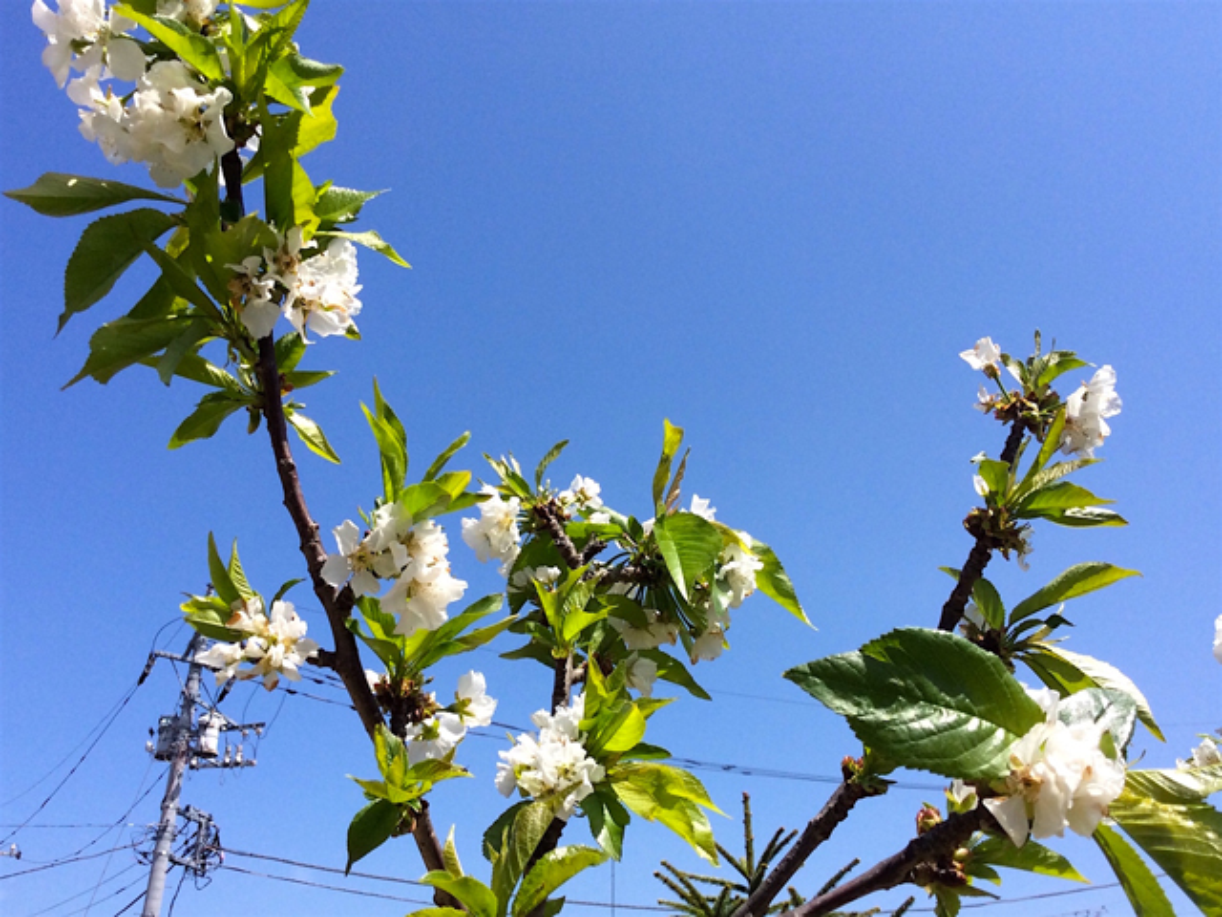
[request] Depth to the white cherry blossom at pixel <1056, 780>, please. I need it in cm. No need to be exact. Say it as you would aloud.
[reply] Thirty-one centimetres
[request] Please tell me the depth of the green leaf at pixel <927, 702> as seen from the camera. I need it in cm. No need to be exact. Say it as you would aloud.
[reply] Thirty-two centimetres
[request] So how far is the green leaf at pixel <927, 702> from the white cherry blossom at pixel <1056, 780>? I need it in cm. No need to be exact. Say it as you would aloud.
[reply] Four centimetres
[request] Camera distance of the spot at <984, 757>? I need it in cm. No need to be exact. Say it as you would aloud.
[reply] Thirty-two centimetres
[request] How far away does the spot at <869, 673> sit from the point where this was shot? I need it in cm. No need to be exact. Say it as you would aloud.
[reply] Thirty-two centimetres
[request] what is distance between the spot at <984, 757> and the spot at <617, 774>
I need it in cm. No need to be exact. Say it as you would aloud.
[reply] Nineteen centimetres
